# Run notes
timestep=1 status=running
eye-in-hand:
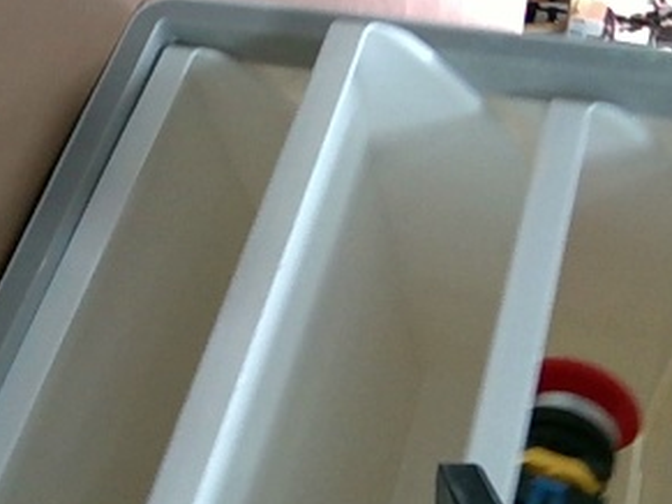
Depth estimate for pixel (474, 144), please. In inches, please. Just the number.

11.8

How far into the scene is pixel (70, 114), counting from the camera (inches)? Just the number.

11.2

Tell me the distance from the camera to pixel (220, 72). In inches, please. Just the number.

11.7

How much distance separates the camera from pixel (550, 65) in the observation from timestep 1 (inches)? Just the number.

10.7

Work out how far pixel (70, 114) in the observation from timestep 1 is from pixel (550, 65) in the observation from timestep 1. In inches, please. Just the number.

6.0

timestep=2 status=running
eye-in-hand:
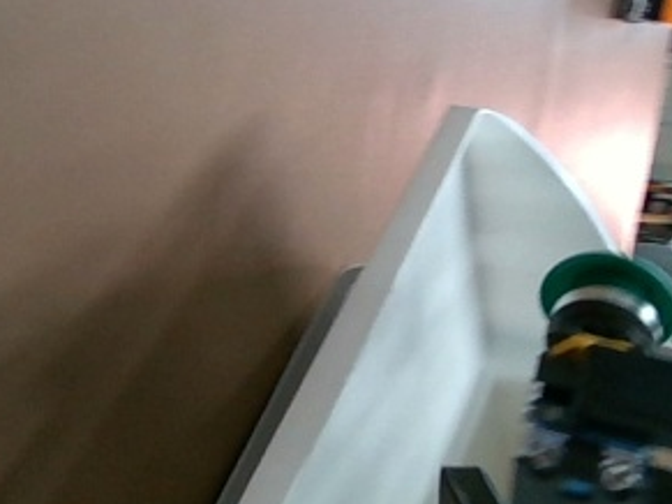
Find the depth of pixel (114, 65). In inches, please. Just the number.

10.6

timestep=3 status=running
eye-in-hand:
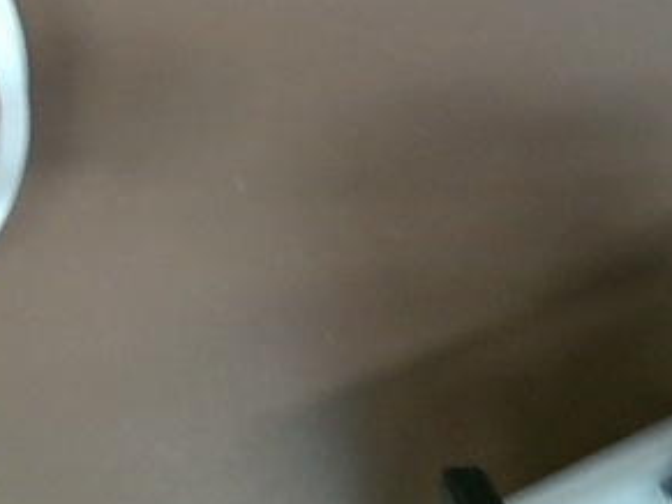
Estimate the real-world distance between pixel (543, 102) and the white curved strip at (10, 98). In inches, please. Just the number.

6.9

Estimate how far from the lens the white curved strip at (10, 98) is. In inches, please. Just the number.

9.0

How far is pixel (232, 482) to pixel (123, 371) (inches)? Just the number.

3.3

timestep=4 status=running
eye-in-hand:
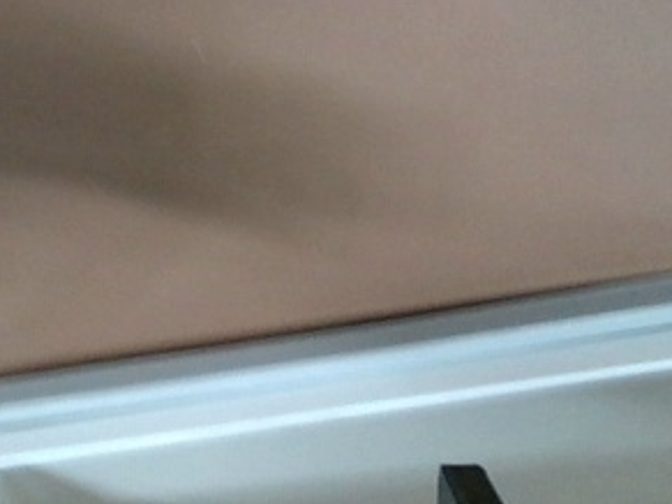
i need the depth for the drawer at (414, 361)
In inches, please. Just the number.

10.0

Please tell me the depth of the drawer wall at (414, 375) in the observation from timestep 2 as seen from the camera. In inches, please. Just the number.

14.5

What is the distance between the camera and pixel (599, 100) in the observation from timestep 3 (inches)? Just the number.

12.4

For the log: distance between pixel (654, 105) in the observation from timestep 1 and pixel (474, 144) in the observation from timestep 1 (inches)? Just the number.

2.2

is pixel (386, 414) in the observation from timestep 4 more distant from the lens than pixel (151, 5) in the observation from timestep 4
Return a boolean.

True

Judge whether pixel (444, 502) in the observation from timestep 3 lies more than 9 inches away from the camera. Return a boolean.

False

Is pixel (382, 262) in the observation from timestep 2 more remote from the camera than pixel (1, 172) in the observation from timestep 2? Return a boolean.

True

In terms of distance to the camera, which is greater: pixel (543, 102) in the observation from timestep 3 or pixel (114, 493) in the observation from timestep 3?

pixel (114, 493) in the observation from timestep 3

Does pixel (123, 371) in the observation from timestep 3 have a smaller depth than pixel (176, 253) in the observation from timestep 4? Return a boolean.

False

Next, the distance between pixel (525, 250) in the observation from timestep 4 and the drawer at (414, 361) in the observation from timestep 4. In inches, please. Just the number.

1.7

